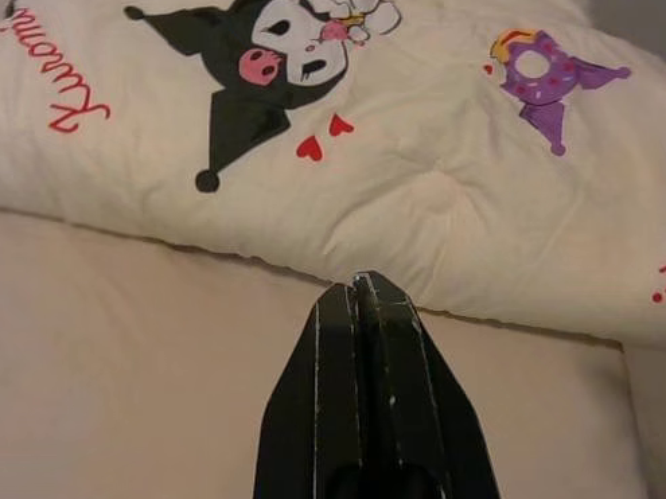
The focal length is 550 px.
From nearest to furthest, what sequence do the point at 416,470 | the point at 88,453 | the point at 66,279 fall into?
1. the point at 416,470
2. the point at 88,453
3. the point at 66,279

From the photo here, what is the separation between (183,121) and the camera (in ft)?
1.365

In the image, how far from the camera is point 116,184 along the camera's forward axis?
1.345 feet

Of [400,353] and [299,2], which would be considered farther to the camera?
[299,2]

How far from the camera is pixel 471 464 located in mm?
69

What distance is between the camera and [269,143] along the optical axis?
415 mm

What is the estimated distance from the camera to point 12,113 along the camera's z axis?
411mm

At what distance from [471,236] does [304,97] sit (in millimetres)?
167

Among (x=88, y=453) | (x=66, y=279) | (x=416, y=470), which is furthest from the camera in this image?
(x=66, y=279)

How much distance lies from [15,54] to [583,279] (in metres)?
0.467

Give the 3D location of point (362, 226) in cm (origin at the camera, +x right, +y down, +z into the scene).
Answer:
(2.2, -1.7, 41.1)

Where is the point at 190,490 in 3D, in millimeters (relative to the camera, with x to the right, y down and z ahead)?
(-98, 165, 377)

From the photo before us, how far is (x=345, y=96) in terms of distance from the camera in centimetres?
43.3

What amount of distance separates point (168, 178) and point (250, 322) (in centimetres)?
13.2

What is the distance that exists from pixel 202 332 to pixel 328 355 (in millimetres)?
378

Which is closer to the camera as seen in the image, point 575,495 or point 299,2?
point 575,495

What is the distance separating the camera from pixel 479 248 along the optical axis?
0.407 m

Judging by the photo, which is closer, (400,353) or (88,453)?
(400,353)

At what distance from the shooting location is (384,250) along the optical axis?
1.356ft

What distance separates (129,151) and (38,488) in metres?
0.244

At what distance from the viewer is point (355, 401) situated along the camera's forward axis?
0.243 feet

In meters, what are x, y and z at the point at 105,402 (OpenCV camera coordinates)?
(-0.168, 0.113, 0.404)

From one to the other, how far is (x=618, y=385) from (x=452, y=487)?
0.452 m
